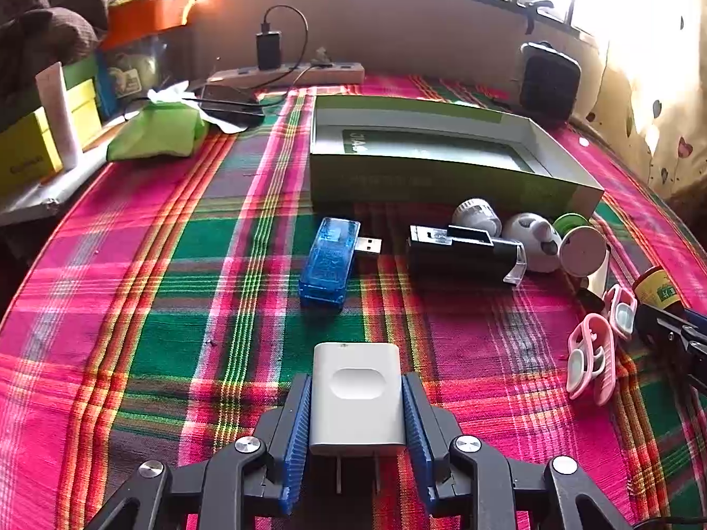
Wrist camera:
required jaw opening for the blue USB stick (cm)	2.1
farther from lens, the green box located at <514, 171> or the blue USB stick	green box
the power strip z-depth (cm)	42.4
